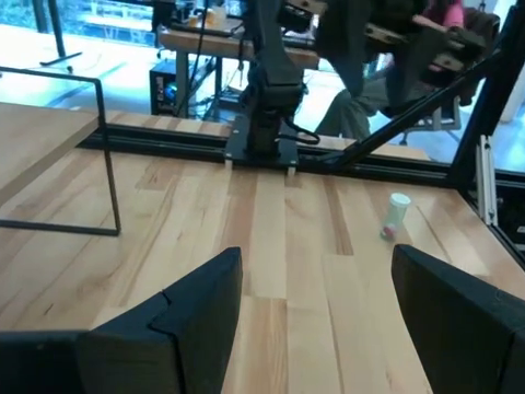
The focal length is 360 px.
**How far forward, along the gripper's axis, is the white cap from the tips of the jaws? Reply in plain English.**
0.342 meters ahead.

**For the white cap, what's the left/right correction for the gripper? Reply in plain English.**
Probably 0.143 meters right.

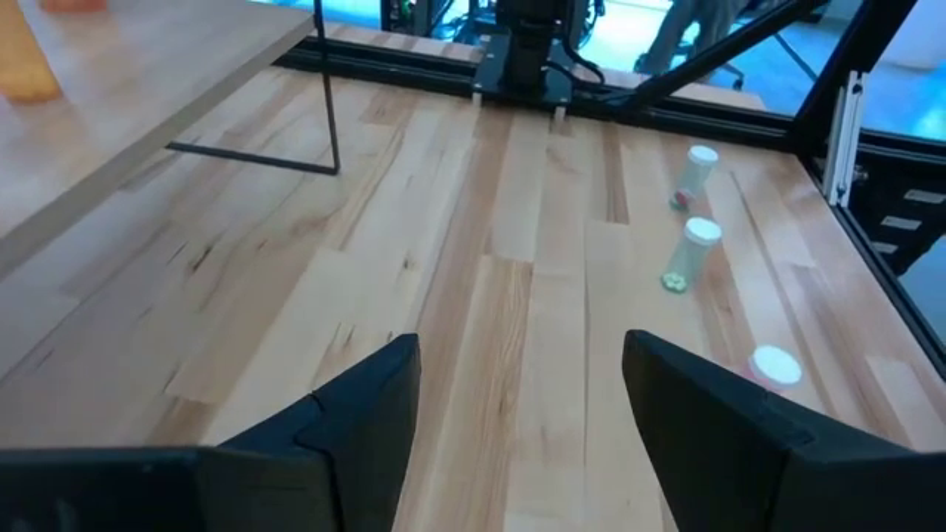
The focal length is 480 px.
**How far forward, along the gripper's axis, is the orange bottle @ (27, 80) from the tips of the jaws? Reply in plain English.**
0.148 meters ahead.

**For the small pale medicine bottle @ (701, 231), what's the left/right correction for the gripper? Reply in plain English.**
Probably 0.160 meters right.

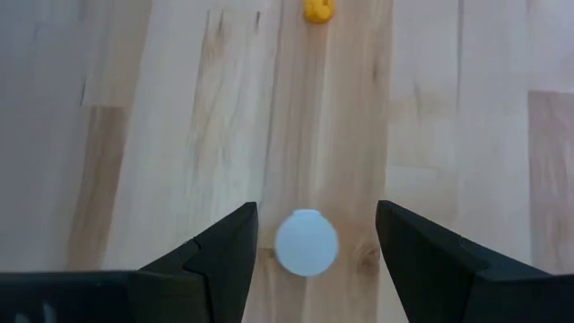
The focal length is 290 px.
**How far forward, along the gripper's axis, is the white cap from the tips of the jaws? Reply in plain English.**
0.007 meters ahead.

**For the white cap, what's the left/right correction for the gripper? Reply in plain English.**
Probably 0.003 meters left.

